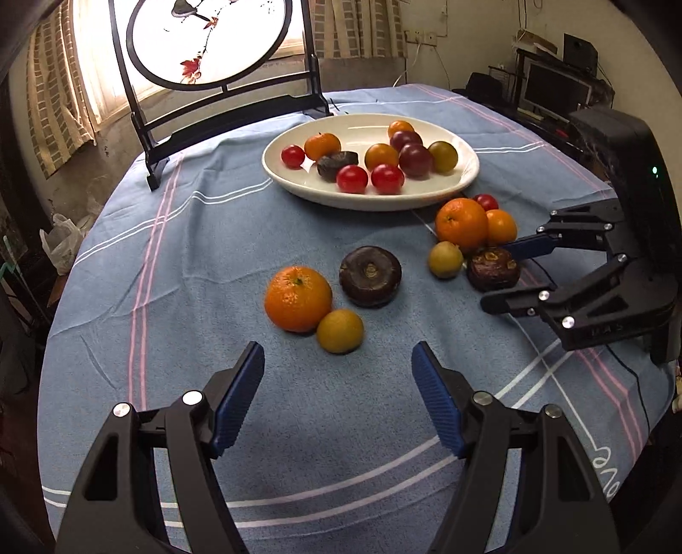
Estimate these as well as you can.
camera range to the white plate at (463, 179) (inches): 8.8
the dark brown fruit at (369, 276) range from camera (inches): 6.6
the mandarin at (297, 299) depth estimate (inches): 5.8
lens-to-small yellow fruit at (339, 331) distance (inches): 5.7
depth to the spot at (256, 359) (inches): 4.2
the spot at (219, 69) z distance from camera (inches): 12.2
